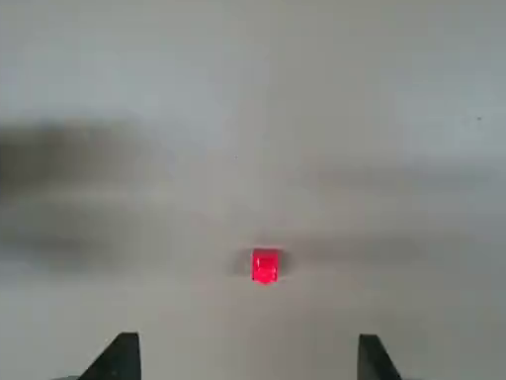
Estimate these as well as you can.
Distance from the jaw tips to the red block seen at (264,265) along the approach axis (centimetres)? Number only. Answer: 29.9
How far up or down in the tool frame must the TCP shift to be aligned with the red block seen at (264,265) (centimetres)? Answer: 4.6 down
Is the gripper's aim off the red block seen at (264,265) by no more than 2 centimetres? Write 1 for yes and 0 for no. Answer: 0
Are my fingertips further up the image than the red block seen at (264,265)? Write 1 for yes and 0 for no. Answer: 0
